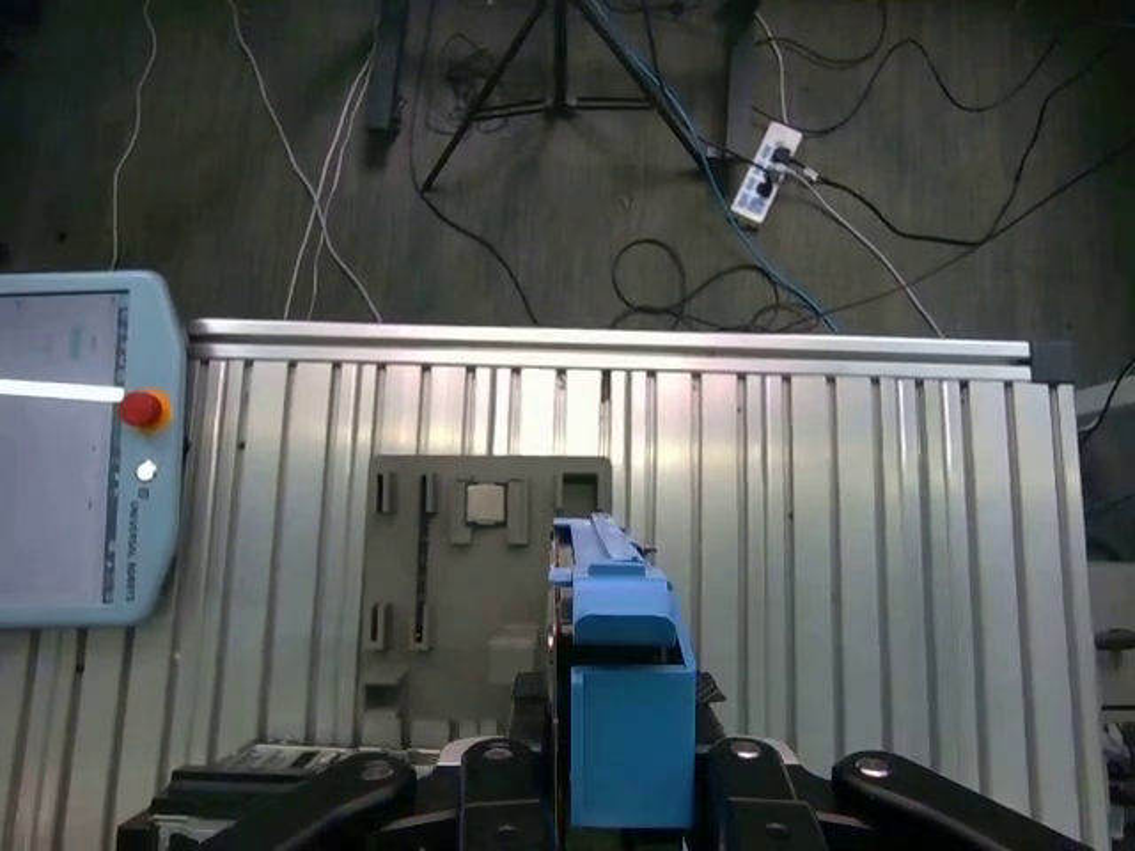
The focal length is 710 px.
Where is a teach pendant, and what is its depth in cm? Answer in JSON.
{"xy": [71, 445], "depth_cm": 57.9}
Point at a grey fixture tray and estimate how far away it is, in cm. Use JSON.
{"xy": [410, 587], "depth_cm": 58.5}
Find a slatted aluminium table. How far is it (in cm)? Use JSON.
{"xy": [852, 534], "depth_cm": 60.3}
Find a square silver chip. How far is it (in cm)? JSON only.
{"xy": [488, 511], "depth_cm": 58.7}
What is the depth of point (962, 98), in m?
1.568
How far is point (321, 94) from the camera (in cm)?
157.2
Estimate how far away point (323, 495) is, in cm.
60.7
